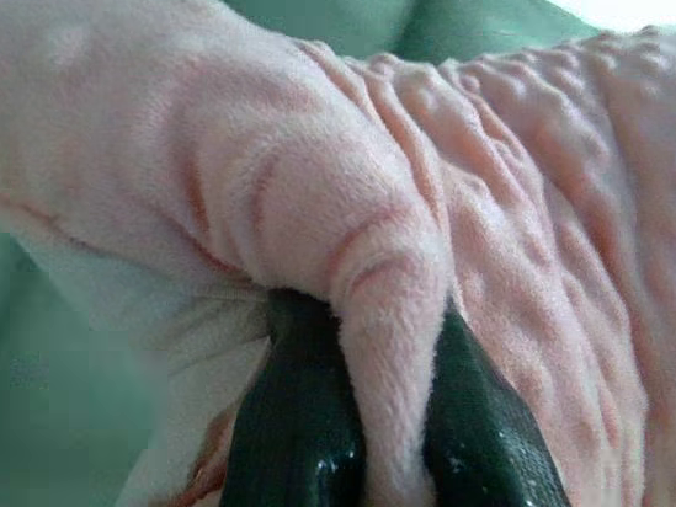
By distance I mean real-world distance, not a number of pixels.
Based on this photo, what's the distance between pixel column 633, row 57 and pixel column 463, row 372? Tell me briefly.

Roughly 15.9 centimeters.

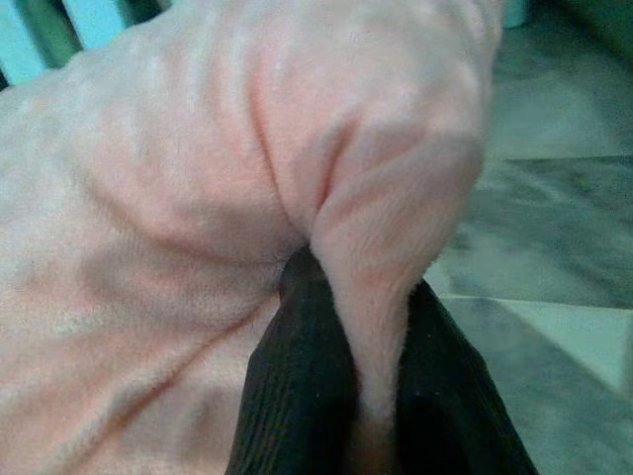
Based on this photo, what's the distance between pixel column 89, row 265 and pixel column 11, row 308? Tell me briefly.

Roughly 2.2 centimeters.

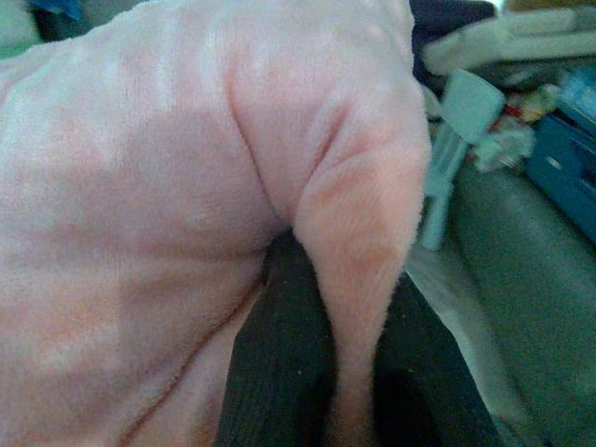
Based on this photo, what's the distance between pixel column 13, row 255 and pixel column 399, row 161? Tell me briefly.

Roughly 8.3 centimeters.

